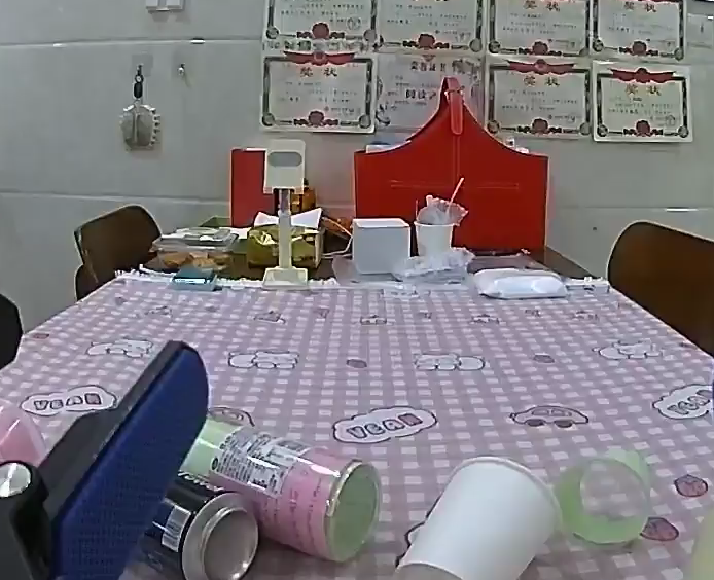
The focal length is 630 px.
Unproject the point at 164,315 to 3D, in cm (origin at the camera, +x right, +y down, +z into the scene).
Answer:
(-26.3, 4.1, 84.5)

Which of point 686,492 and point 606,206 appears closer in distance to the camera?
point 686,492

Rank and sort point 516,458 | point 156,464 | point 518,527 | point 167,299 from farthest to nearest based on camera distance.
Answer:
1. point 167,299
2. point 516,458
3. point 518,527
4. point 156,464

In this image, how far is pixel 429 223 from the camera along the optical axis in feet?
3.718

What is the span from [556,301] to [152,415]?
90.2 centimetres

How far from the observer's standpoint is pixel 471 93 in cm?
143.9

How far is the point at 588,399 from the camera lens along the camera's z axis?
1.929 feet

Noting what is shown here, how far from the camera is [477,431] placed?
543 mm

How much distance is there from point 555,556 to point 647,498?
0.068 metres

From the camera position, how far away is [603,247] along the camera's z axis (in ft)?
5.002

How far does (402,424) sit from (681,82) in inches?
51.88

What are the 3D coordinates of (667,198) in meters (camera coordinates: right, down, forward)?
(0.794, -0.216, 1.489)

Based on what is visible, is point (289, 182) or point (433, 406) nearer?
point (433, 406)

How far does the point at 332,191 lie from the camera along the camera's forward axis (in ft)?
4.947

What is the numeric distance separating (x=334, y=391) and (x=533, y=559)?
305 millimetres

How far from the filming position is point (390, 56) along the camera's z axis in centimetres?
142.3

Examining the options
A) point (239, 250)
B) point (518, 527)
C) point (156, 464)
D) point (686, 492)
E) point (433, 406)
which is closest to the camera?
point (156, 464)

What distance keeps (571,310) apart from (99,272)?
764mm

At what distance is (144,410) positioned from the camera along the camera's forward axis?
94 mm

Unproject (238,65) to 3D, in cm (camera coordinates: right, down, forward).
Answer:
(-29.5, -52.2, 143.9)

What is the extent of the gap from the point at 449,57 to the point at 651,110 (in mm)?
538

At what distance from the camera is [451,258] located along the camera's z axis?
1.055 metres

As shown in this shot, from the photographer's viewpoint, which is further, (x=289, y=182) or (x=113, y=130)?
(x=113, y=130)
